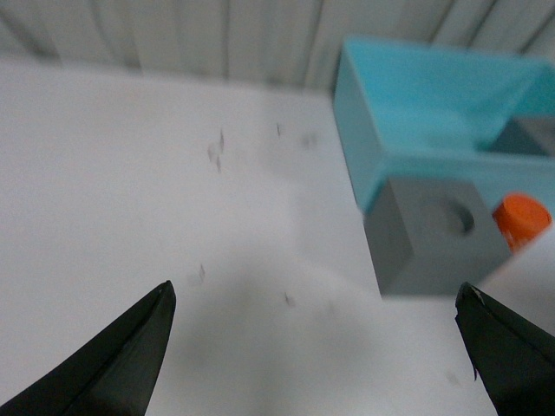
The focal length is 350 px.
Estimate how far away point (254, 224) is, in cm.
38.6
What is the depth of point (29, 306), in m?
0.303
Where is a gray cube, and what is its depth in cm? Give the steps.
Pixel: (434, 237)
Edges: (367, 235), (503, 237)
Size in pixels = sqrt((503 - 367)^2 + (237 - 235)^2) = 136 px
Physical size ≈ 12.5 cm
Distance from the camera = focal length * physical size / size in pixels = 350 * 12.5 / 136 = 32.2 cm
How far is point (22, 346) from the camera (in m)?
0.282
